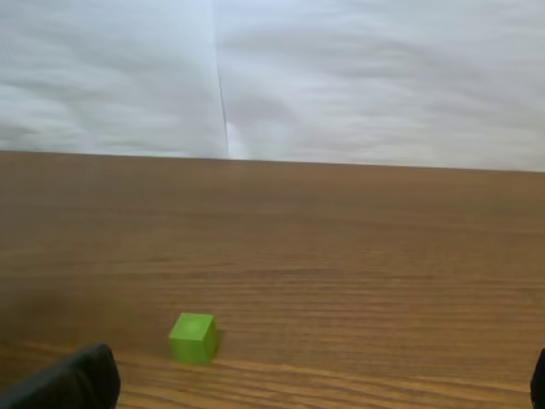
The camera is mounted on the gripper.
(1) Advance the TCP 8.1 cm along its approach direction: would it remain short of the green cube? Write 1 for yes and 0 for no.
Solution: 1
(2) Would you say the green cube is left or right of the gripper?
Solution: left
